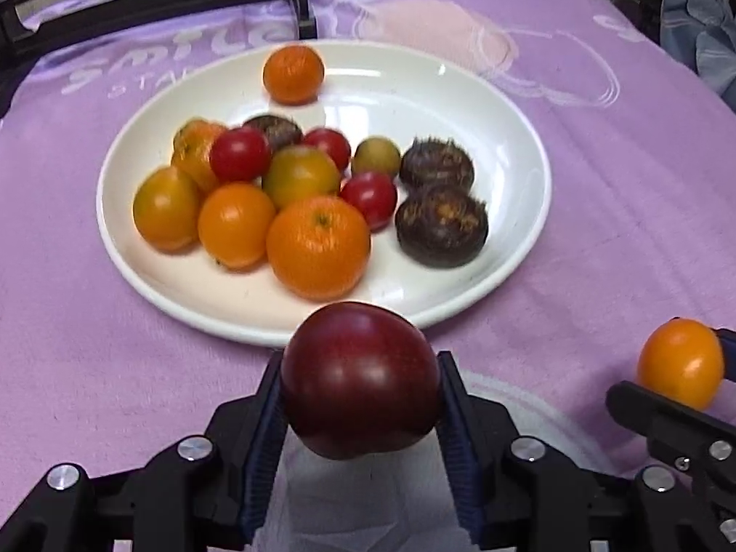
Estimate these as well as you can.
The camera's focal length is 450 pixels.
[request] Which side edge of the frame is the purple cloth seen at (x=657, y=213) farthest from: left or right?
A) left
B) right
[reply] A)
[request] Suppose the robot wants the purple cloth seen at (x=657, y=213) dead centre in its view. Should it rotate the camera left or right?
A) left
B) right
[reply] B)
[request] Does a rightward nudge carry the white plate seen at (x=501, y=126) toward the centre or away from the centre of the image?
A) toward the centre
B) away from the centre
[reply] B)
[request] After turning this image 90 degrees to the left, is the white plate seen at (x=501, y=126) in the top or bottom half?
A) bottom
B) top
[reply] B)
